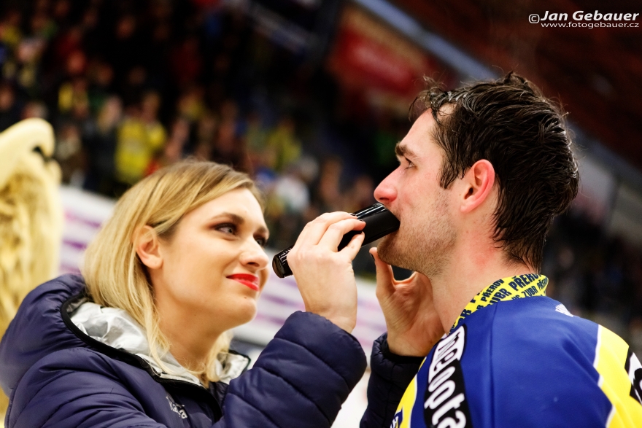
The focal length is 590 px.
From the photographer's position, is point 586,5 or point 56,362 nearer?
point 56,362

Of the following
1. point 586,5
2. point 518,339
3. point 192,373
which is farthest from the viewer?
point 586,5

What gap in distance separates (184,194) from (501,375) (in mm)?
1128

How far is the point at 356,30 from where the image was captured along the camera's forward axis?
27.7 ft

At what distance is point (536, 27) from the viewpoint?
4926 millimetres

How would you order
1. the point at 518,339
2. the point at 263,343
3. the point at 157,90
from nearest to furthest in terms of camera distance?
1. the point at 518,339
2. the point at 263,343
3. the point at 157,90

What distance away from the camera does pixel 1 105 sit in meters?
4.89

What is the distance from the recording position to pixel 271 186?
7266 mm

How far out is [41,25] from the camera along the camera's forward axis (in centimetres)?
559

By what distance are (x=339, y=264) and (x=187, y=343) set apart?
0.72 meters

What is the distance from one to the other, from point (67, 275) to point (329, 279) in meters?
0.89

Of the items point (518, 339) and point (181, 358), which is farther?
point (181, 358)

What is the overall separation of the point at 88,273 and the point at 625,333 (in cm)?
917

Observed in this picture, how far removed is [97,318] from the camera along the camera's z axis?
155 centimetres

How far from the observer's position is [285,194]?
7379 mm

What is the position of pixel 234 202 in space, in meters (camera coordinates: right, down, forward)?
(-0.27, -0.04, 1.85)

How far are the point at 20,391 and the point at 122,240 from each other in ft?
1.82

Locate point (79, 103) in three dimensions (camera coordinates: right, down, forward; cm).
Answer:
(-227, -104, 551)

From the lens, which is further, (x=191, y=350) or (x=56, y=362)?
(x=191, y=350)

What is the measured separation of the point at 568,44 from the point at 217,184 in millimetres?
5757

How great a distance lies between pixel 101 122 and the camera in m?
5.51

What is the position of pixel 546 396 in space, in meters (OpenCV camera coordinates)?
(0.39, 0.32, 1.01)

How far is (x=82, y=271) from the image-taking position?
74.0 inches
